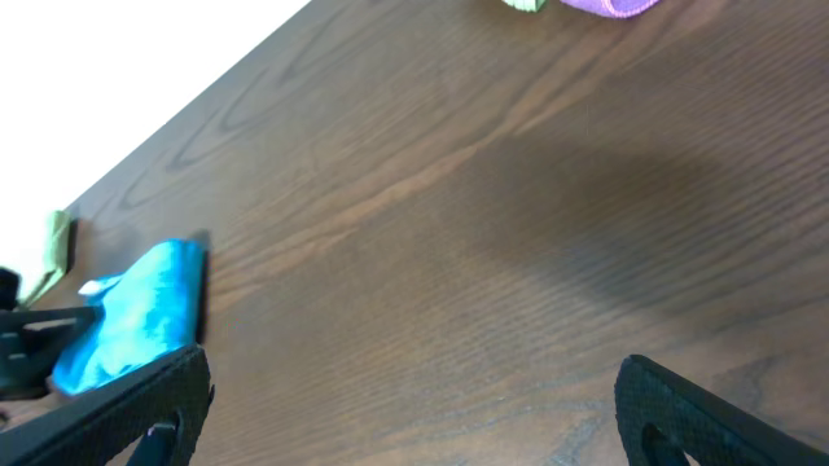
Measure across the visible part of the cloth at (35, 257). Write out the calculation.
True span ~ 11.4 cm
Opposite edges: (35, 220), (35, 299)
Apparent span = 299 - 220 = 79 px
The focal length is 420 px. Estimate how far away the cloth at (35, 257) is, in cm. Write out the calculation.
Depth = focal length * true span / apparent span = 420 * 11.4 / 79 = 60.6 cm
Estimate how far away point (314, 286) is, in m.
0.341
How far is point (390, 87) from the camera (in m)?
0.383
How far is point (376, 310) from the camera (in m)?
0.302
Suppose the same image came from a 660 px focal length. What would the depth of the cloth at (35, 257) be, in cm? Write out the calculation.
Depth = focal length * true span / apparent span = 660 * 11.4 / 79 = 95.2 cm
